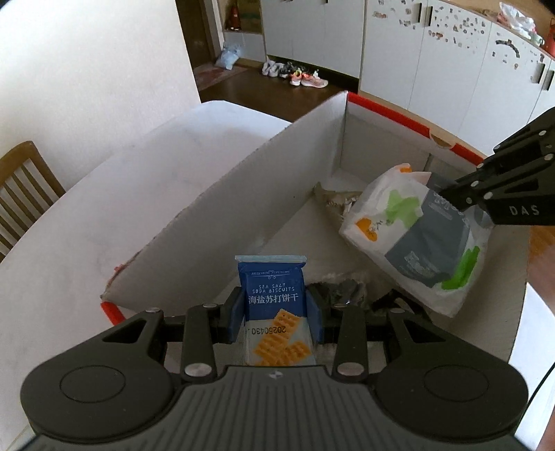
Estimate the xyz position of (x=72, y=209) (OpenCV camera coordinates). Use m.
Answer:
(-0.330, -0.038, 0.328)

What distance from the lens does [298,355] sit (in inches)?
4.91

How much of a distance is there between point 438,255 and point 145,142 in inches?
17.94

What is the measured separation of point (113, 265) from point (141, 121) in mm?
913

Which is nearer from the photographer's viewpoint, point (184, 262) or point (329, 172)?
point (184, 262)

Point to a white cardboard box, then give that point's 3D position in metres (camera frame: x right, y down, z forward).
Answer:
(243, 194), at (-0.024, -0.029, 0.194)

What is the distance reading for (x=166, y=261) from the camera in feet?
0.516

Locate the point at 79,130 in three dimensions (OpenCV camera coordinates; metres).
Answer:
(-0.747, -0.389, 0.725)

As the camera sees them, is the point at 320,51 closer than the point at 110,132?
No

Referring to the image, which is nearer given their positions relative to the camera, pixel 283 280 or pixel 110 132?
pixel 283 280

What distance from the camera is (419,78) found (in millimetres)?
1259

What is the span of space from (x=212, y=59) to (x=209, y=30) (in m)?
0.365

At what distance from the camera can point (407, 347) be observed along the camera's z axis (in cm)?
6.5

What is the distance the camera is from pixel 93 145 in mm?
810

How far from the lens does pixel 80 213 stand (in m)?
0.322

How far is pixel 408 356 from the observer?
6.0 cm

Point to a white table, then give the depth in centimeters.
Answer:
(104, 208), 32.2 centimeters

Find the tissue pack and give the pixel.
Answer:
(413, 236)

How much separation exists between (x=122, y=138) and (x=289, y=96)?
1340mm

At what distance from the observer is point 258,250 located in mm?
252
